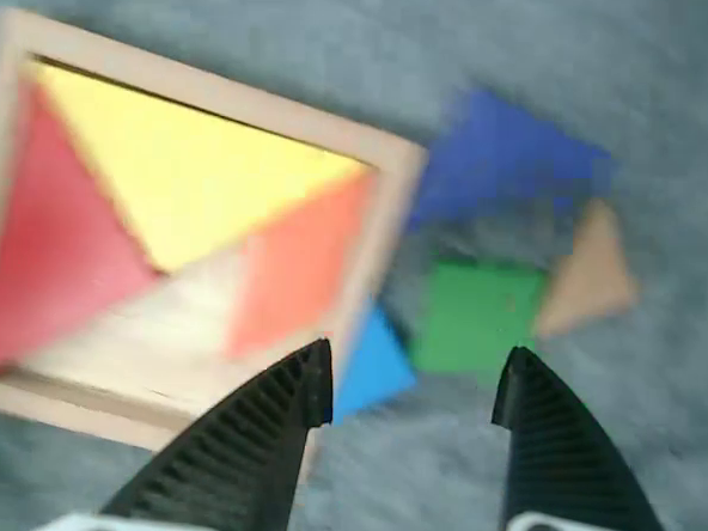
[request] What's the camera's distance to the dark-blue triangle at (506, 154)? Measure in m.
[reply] ~0.162 m.
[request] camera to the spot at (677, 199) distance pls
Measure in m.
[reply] ~0.170 m.
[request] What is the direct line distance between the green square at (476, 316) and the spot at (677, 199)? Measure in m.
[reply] ~0.072 m.
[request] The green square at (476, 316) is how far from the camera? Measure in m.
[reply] ~0.171 m.
